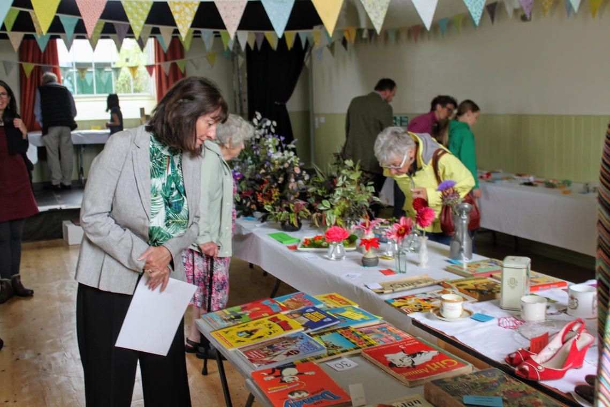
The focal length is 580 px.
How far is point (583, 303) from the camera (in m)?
1.78
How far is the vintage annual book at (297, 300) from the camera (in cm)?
207.6
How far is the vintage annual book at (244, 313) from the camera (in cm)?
200.4
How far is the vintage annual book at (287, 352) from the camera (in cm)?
165.9
